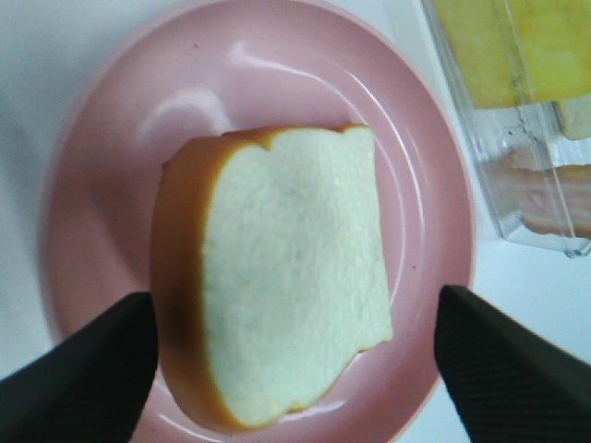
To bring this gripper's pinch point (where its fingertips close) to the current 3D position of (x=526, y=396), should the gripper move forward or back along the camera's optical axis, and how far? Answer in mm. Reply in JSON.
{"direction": "back", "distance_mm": 40}

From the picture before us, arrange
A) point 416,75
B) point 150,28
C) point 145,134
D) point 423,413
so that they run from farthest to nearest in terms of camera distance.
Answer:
point 423,413
point 416,75
point 145,134
point 150,28

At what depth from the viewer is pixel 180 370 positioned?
13.0 cm

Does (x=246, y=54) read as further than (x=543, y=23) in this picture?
No

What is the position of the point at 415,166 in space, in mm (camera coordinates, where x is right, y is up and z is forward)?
(67, 19, 251)

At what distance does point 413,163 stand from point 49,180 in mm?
178

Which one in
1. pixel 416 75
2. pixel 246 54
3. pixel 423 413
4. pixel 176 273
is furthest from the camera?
pixel 423 413

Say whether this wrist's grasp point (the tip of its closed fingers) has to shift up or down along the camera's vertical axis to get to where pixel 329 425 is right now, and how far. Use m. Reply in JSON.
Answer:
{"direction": "down", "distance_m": 0.077}

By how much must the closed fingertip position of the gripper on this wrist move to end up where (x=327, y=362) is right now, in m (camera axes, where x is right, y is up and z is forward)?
(0.012, -0.027, 0.045)

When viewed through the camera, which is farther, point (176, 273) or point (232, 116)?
point (232, 116)

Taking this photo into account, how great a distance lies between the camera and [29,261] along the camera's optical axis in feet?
0.551

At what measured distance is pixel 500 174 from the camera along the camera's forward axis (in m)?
0.293

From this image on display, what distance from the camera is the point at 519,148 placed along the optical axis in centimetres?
27.1

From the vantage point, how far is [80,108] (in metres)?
0.149

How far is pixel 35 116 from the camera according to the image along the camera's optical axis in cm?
16.9

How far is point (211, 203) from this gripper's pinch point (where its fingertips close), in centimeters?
4.0

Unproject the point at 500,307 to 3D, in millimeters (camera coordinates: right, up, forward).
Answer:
(142, -73, 314)

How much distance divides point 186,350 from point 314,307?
0.050 metres

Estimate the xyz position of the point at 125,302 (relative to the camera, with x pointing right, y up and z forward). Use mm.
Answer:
(-40, -24, 109)

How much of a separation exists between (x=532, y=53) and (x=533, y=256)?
0.160m

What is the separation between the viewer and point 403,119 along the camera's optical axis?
0.241m

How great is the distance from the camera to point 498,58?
0.837 ft

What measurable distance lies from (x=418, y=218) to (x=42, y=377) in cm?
21.1

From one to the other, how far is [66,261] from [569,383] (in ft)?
0.486

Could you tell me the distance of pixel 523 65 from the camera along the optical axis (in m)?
0.245
